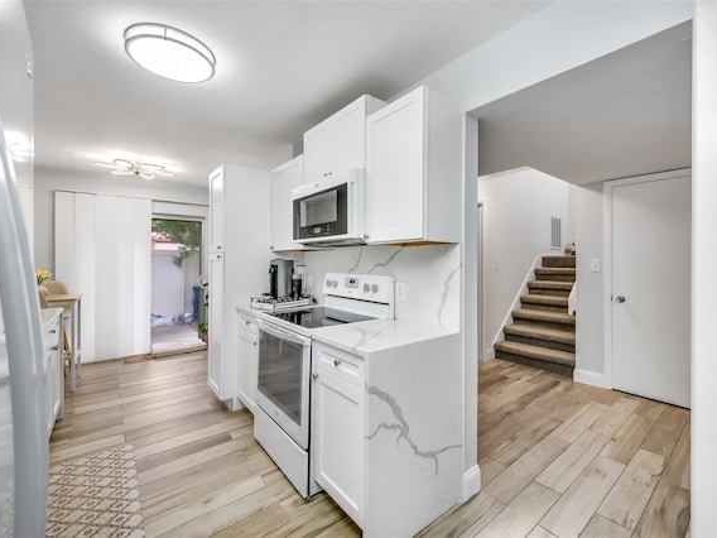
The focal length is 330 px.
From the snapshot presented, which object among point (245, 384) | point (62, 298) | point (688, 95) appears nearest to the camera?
point (688, 95)

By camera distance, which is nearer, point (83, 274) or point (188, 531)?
point (188, 531)

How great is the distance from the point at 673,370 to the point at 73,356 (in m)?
5.51

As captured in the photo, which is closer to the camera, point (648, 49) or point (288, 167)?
point (648, 49)

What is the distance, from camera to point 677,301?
2.81m

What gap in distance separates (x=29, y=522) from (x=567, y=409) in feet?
10.9

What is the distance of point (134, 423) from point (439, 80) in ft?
10.7

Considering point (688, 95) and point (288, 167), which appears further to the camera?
point (288, 167)

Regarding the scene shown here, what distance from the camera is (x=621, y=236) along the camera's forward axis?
123 inches

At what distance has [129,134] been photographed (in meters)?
3.02

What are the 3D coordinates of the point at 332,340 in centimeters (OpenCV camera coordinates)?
(-12, 34, 159)

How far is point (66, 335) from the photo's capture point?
3.62 meters

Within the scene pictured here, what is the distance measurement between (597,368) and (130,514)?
389cm

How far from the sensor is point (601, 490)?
5.98 feet

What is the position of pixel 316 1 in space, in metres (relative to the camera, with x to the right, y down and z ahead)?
(-0.18, -1.14, 1.44)

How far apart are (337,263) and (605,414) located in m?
2.53

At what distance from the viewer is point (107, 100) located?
2374 mm

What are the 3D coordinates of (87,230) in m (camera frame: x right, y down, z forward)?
(-3.40, -0.48, 4.34)

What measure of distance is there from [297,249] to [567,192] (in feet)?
18.7

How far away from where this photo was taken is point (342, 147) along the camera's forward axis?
205cm

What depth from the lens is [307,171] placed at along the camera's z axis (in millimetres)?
2419

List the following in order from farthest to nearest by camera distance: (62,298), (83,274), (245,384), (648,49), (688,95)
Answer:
(83,274) > (62,298) > (245,384) > (688,95) > (648,49)

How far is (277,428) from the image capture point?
2.04m
